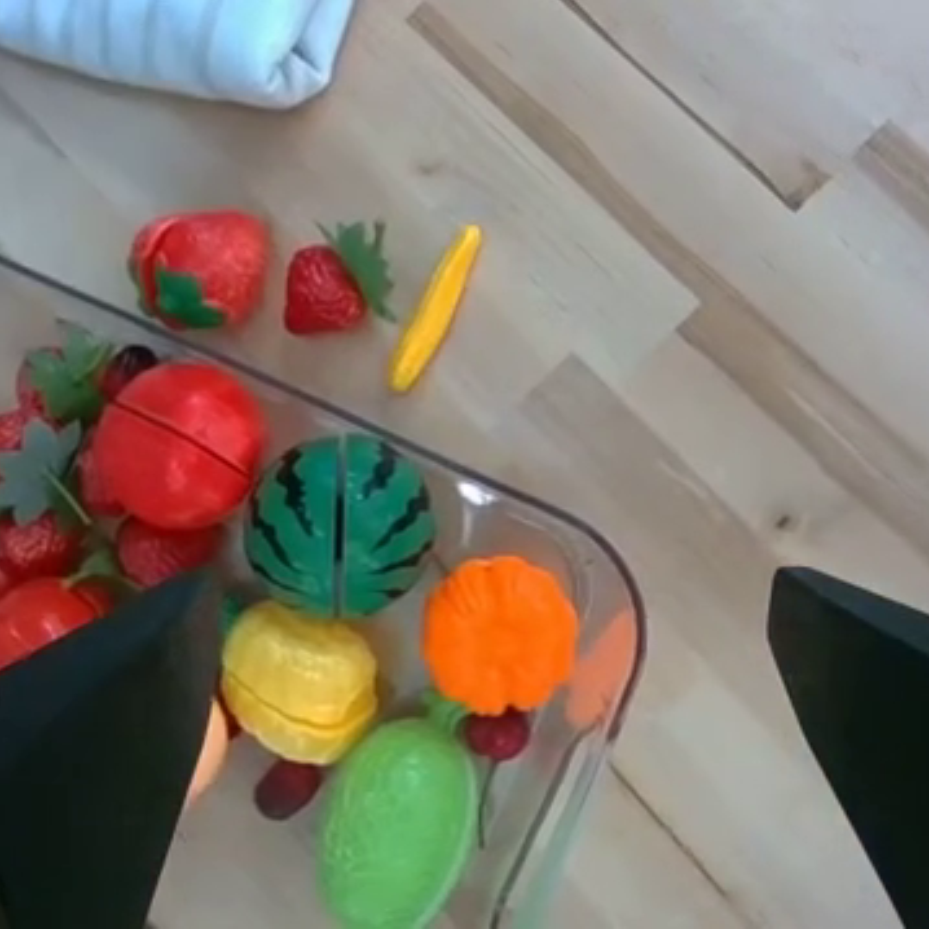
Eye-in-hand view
Query: Along the viewing direction, how far away is the yellow pepper at (436, 309)? Tell me briefly.
Result: Estimated at 0.31 metres.
Query: Along the viewing direction, how far away is the small watermelon at (337, 529)? Tell me briefly.
Result: Estimated at 0.25 metres.
Query: Along the viewing direction, how far away is the strawberry at (337, 283)? Tell me briefly.
Result: Estimated at 0.30 metres.
Query: Tell me if the small watermelon at (337, 529) would slide into a 0.09 metres opening without touching the sides. (yes/no)
Result: Yes.
Query: If you stretched a string from the yellow pepper at (436, 309) straight to the small watermelon at (337, 529), how long would it be? Tell me briefly.
Result: Looks like 0.10 metres.
